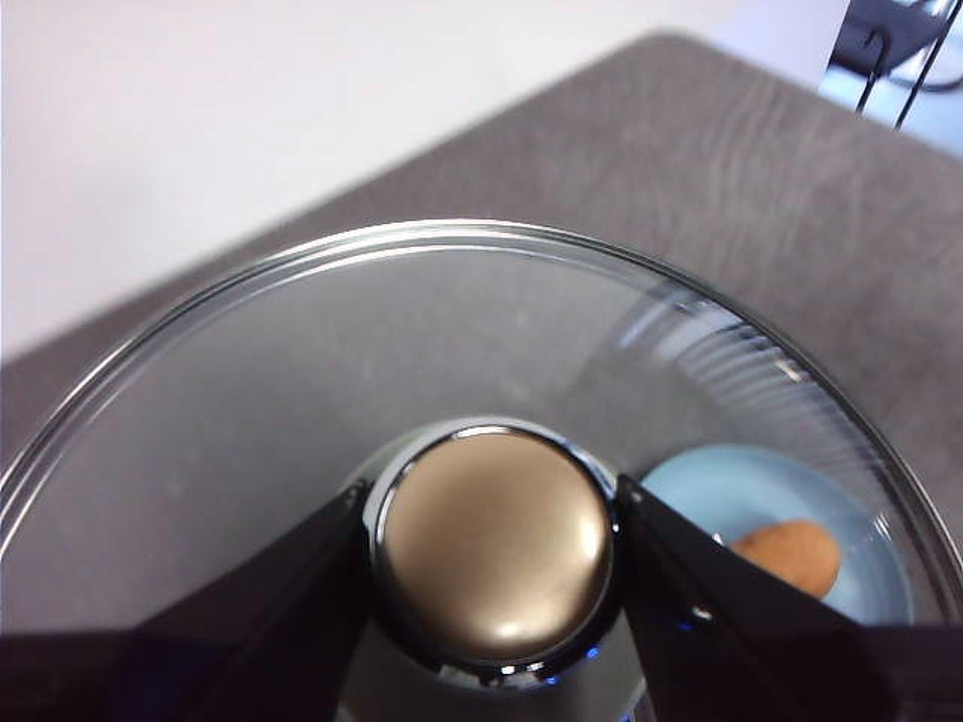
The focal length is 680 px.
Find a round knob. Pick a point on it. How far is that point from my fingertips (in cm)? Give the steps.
Where the fingertips would meet: at (492, 499), depth ~ 13.3 cm
Round knob: at (494, 546), depth ~ 10.1 cm
Forward = object depth - fingertip depth = 10.1 - 13.3 = -3.2 cm
Right of the fingertips ~ 0.0 cm
Down from the fingertips ~ 0.1 cm
Straight-line distance = sqrt(forward**2 + right**2 + down**2) = sqrt((-3.2)**2 + 0.0**2 + 0.1**2) = 3.2 cm
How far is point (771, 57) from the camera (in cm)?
136.8
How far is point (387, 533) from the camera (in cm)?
10.4
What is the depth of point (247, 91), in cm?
64.0
